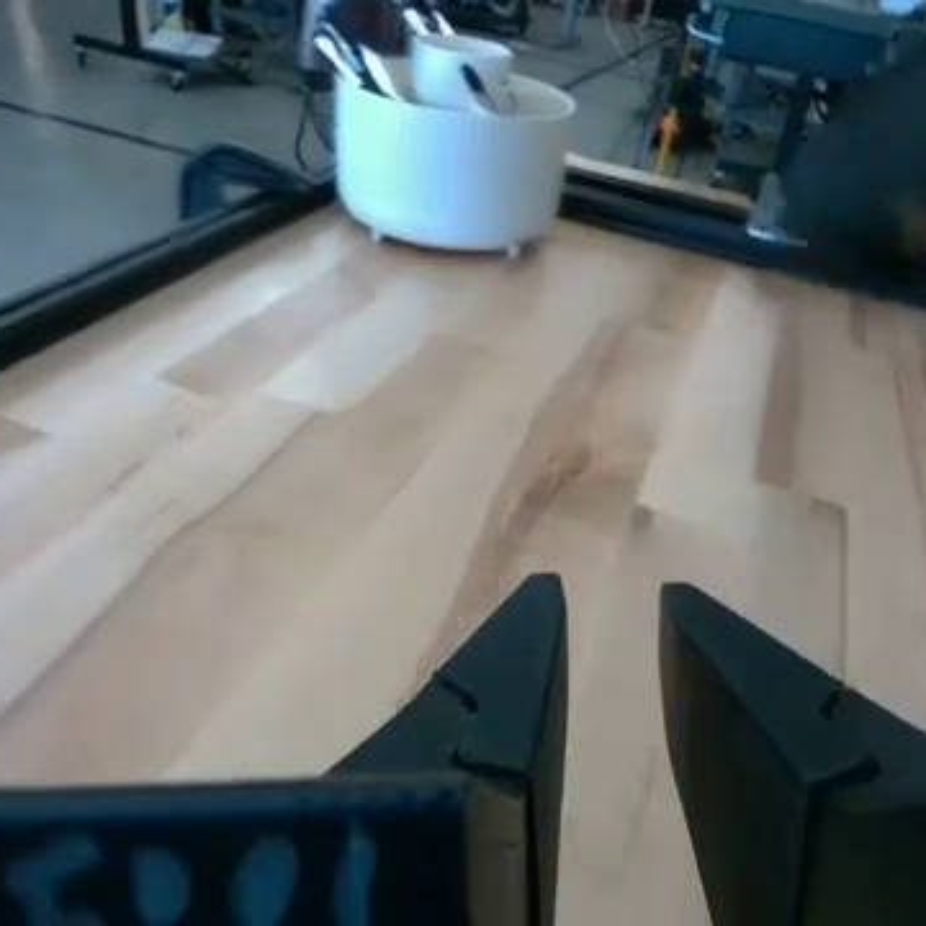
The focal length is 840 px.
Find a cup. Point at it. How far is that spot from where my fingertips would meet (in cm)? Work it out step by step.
Where the fingertips would meet: pixel (625, 616), depth ≈ 11.0 cm
Cup: pixel (441, 52), depth ≈ 47.9 cm
Ahead = object depth - fingertip depth = 47.9 - 11.0 = 36.9 cm
Right of the fingertips ≈ -7.2 cm
Down from the fingertips ≈ -26.1 cm
Total distance = √(ahead² + right² + down²) = √(36.9² + (-7.2)² + (-26.1)²) = 45.8 cm
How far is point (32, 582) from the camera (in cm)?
26.5
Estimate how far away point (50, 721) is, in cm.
22.7
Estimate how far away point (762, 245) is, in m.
0.595
